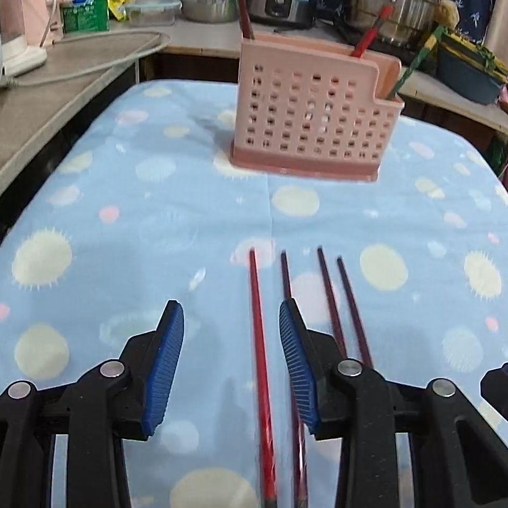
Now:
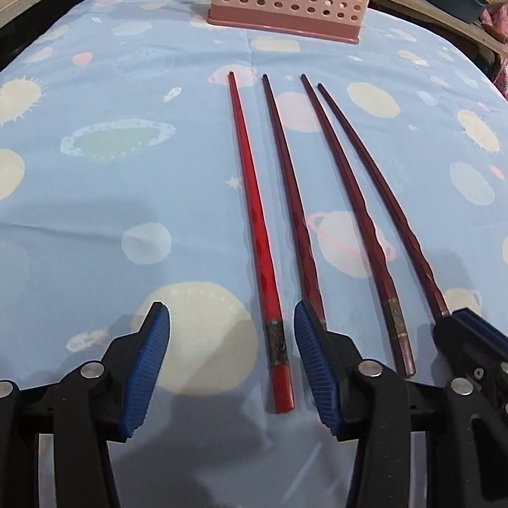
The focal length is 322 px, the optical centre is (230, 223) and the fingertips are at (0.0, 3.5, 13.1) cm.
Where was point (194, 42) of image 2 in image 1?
[217, 199]
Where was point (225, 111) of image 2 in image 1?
[245, 303]
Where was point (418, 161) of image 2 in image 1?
[414, 338]
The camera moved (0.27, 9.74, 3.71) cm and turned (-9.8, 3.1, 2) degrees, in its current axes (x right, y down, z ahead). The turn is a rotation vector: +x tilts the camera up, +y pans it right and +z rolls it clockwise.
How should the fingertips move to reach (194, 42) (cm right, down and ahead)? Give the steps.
Same point in image 1: (217, 199)
Lens distortion: too large to triangulate
Estimated depth ≈ 27.6 cm
Right of the camera ≈ -3.5 cm
Down from the camera ≈ -17.6 cm
Offset = (right, down, depth) - fingertips = (-3.5, -17.6, 27.6) - (0.0, 3.5, 13.1) = (-3.5, -21.1, 14.5) cm
Between the fingers? no
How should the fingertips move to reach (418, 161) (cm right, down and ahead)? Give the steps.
Same point in image 1: (414, 338)
Lens distortion: too large to triangulate
Estimated depth ≈ 21.0 cm
Right of the camera ≈ 14.1 cm
Down from the camera ≈ -4.7 cm
Offset = (right, down, depth) - fingertips = (14.1, -4.7, 21.0) - (0.0, 3.5, 13.1) = (14.1, -8.2, 7.9) cm
Between the fingers? no
